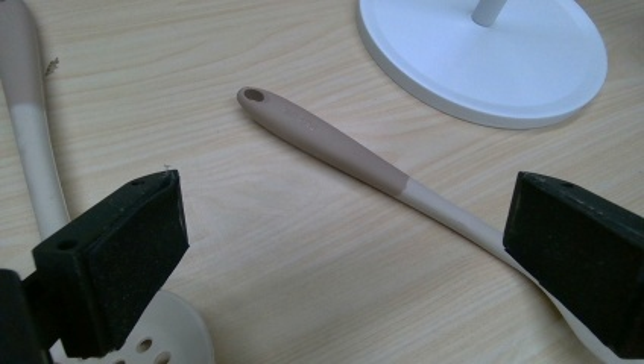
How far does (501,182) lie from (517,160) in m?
0.025

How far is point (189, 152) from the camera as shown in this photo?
19.8 cm

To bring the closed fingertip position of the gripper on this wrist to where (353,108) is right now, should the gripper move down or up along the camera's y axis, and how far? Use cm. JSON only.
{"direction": "up", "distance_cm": 5.3}

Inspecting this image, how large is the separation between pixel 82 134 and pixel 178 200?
0.155m

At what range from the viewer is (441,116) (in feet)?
0.770

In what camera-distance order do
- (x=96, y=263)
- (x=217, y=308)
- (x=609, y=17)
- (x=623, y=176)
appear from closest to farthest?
1. (x=96, y=263)
2. (x=217, y=308)
3. (x=623, y=176)
4. (x=609, y=17)

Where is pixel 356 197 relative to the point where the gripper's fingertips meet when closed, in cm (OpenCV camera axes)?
(1.1, 0.7, 8.6)

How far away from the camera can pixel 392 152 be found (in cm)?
21.5

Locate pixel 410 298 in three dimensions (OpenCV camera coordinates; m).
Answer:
(0.047, 0.061, 0.174)

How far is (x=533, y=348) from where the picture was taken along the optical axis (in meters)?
0.169

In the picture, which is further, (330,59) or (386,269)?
(330,59)

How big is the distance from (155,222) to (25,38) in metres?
0.220

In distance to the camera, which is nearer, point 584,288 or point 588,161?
point 584,288

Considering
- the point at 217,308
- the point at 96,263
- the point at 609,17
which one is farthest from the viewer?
the point at 609,17

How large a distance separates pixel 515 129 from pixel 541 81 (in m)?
0.050

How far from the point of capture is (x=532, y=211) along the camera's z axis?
8.4cm

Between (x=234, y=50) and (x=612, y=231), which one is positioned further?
(x=234, y=50)

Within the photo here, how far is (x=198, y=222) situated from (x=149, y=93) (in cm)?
9.9

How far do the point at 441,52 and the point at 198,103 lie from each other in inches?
7.16

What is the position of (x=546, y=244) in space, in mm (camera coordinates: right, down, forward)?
(55, 15, 80)

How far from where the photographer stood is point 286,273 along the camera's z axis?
0.565 ft

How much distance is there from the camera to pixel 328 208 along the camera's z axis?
19.2 cm

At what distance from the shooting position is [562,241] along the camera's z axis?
7.6 cm

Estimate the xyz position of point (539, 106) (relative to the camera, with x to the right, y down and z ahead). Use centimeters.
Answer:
(15.7, -5.4, 23.6)

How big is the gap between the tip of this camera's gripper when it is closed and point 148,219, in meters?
0.062

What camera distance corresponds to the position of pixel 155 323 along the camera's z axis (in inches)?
5.51

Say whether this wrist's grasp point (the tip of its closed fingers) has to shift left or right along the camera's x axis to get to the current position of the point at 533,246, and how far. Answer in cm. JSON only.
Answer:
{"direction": "right", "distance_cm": 4.5}
